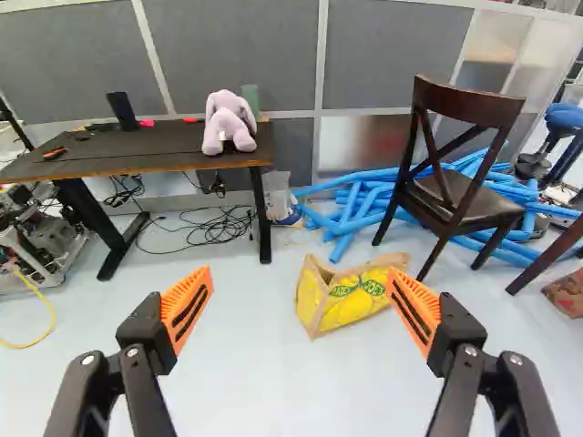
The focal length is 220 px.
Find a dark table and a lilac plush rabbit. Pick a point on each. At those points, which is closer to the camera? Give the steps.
Dark table: pixel (138, 150), depth ~ 91.1 cm
Lilac plush rabbit: pixel (226, 123), depth ~ 82.6 cm
Comparison: 82.6 < 91.1
Answer: lilac plush rabbit
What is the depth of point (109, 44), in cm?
97.7
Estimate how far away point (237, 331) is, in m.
0.98
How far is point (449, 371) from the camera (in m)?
0.10
